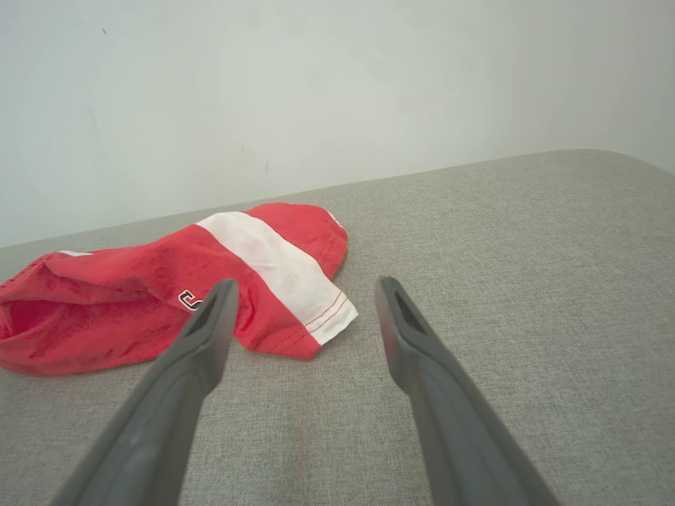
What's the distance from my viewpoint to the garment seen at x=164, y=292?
Close to 198 mm.
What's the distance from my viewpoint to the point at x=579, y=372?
Close to 182 mm.
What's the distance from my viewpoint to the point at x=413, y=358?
Close to 81 mm.
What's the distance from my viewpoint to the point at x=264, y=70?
Close to 570 mm.
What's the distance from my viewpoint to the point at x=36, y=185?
Close to 648 mm.
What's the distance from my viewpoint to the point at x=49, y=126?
Close to 600 mm.
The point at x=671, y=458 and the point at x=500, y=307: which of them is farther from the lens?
The point at x=500, y=307 is more distant.
